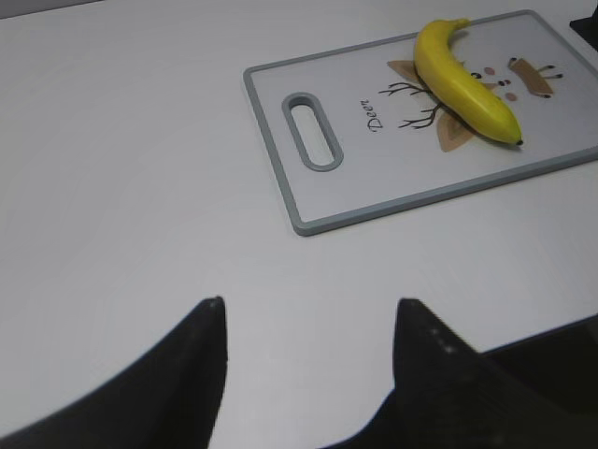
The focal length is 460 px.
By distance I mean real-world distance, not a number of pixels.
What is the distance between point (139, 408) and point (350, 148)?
0.39m

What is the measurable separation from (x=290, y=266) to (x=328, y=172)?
0.330 feet

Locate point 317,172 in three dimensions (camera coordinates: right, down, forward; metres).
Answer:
(0.017, -0.033, 0.425)

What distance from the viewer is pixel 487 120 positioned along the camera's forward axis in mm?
422

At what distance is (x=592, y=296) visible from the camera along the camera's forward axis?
355 millimetres

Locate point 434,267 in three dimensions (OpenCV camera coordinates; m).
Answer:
(0.109, 0.047, 0.372)

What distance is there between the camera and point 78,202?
414 millimetres

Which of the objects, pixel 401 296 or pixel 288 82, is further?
pixel 288 82

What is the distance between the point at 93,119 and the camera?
47.5 centimetres

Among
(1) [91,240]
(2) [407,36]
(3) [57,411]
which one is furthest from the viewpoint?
(2) [407,36]

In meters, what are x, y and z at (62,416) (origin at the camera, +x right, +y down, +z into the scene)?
(-0.035, 0.031, 0.069)

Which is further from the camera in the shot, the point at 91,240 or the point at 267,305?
the point at 91,240

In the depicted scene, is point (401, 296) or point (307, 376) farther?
point (401, 296)

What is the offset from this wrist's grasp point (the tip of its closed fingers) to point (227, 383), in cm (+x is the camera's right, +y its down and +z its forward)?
(-5.2, 9.1, 20.2)

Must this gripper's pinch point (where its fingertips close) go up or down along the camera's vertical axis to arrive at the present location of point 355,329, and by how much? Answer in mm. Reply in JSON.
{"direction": "down", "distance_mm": 58}

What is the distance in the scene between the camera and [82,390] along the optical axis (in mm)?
322

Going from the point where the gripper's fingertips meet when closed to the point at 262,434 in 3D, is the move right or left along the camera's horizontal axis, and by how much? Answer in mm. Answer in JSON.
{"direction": "left", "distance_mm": 27}

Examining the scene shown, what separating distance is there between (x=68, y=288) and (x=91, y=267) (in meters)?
0.02

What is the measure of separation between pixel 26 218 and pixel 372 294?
0.30 meters

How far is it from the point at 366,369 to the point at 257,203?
0.554ft

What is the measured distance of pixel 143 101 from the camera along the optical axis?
0.49 meters

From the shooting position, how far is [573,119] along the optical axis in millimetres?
457

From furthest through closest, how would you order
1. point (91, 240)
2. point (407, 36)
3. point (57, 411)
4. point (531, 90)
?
point (407, 36)
point (531, 90)
point (91, 240)
point (57, 411)

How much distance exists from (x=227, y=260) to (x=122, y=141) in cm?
17.7

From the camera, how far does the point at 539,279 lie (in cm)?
36.4

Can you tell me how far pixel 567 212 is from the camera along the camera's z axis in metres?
0.40

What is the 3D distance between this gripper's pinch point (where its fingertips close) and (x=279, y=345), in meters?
0.23
